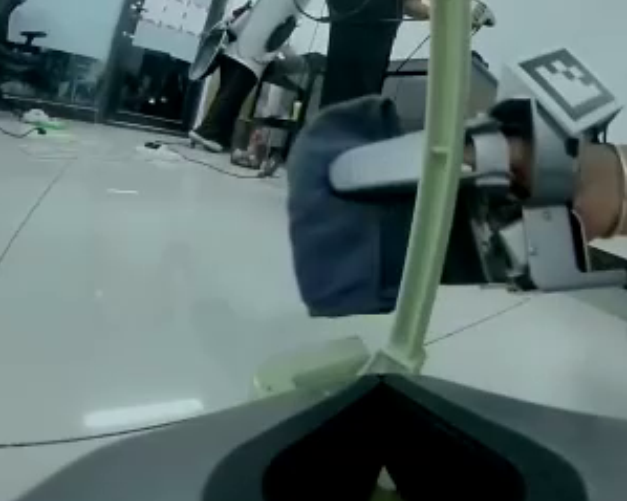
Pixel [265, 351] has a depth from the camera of 31.5 centimetres.
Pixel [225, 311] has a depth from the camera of 36.8 centimetres.
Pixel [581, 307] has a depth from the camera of 61.4 centimetres.
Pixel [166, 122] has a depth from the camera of 291.9 centimetres.
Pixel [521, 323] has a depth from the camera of 47.6 centimetres.
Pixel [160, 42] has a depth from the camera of 257.7 centimetres.
